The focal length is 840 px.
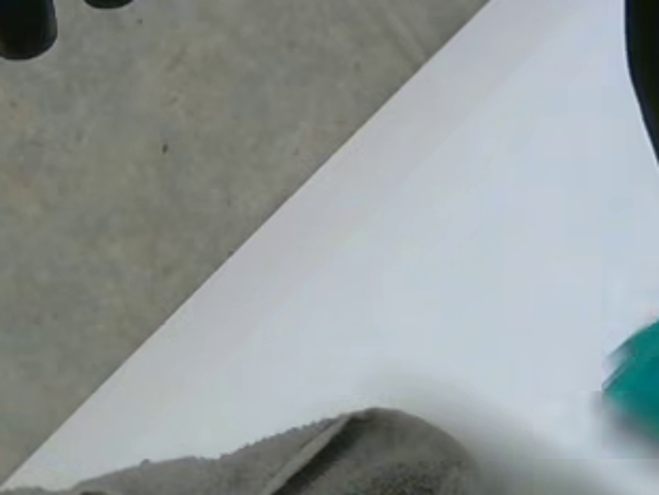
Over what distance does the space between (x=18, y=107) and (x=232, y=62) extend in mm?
169

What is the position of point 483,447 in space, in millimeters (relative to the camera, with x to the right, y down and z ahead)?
(53, 69, 288)

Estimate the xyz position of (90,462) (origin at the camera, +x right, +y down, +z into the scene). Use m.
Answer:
(-0.163, 0.147, 0.551)

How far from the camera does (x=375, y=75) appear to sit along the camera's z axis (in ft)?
2.31

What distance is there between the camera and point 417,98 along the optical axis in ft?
2.14

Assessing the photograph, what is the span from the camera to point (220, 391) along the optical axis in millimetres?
484

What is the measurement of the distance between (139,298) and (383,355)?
0.34 metres

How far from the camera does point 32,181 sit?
24.80 inches

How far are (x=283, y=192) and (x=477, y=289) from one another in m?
0.34

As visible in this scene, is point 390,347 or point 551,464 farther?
point 390,347

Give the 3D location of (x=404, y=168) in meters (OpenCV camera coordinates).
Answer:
(0.048, -0.050, 0.551)

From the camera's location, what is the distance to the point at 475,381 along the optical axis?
0.32 m

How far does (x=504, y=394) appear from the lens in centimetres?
30.2

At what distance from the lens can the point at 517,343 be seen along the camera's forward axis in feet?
1.06

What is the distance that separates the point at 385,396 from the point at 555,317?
8.1cm

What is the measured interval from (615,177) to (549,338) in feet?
0.30

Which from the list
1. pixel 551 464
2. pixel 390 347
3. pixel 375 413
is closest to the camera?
pixel 551 464

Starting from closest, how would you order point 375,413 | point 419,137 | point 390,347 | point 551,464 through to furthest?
point 551,464
point 375,413
point 390,347
point 419,137

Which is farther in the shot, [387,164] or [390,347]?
[387,164]

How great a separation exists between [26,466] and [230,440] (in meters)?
0.31

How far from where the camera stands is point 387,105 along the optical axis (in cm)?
69.6

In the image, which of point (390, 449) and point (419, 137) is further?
point (419, 137)

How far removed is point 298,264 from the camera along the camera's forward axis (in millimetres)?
554
